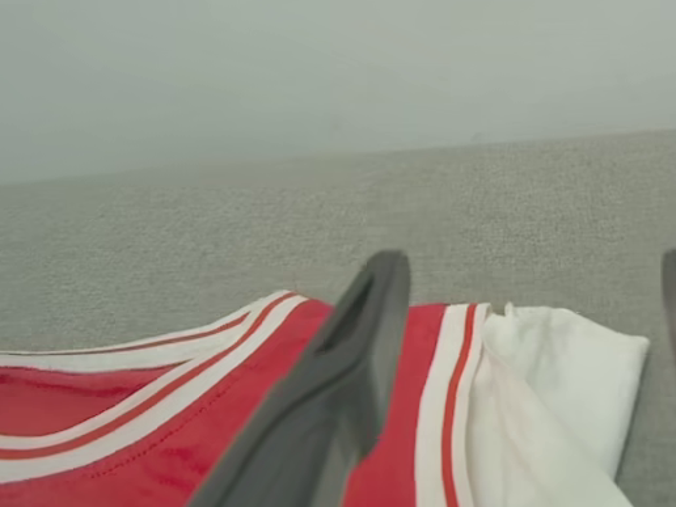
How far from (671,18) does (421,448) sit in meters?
0.460

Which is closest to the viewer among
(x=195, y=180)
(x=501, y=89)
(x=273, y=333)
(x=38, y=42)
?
(x=273, y=333)

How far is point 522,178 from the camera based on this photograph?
349mm

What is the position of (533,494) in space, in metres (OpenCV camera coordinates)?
(0.055, 0.070, 0.178)

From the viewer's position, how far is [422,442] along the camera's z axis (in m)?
0.207

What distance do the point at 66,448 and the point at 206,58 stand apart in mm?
435

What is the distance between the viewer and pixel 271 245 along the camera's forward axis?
34.2 cm

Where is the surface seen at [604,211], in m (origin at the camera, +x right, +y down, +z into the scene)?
(0.130, -0.021, 0.301)

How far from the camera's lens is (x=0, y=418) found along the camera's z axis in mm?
274

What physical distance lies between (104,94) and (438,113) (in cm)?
30.4

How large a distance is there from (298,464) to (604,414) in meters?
0.156

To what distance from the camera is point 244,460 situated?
77mm

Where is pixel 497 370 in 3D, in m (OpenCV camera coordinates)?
(0.054, 0.041, 0.221)

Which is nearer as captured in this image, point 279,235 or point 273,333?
point 273,333

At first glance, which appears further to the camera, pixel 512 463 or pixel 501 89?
pixel 501 89

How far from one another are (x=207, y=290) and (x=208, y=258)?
0.088ft

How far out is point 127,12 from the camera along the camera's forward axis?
60.6 cm

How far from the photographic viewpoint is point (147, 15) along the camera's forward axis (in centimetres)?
60.3

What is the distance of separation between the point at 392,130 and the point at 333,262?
327 mm

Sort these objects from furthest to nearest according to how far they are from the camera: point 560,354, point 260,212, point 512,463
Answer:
point 260,212 > point 560,354 > point 512,463

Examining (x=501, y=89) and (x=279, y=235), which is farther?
(x=501, y=89)

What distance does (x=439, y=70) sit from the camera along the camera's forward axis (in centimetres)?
56.6

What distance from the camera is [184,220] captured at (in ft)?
1.268
